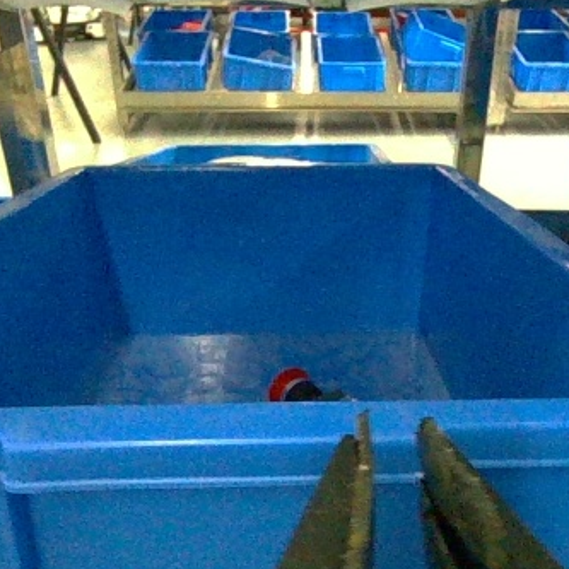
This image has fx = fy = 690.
The forward offset of the deep blue crate seen at (38, 484) from the gripper's fingertips along the approach axis is 0.07 meters.
The side-to-side move that centers the gripper on the deep blue crate seen at (38, 484) is 0.09 meters left.
On the wrist cam picture, the deep blue crate seen at (38, 484) is away from where the fingers aim, vertically, by 0.07 meters down.
